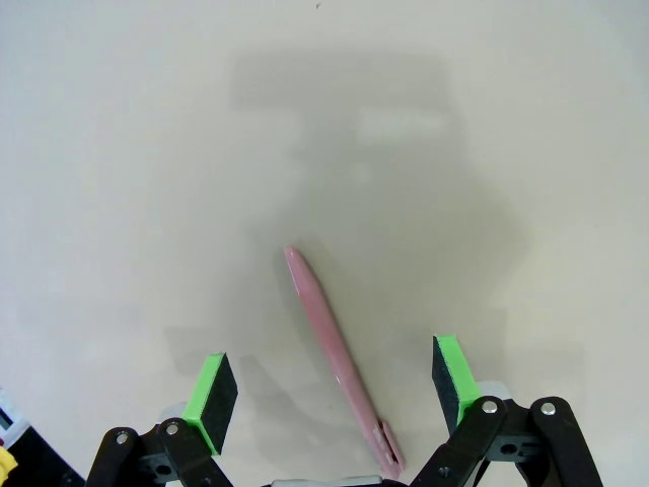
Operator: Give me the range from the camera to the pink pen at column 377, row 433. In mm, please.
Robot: around 169 millimetres
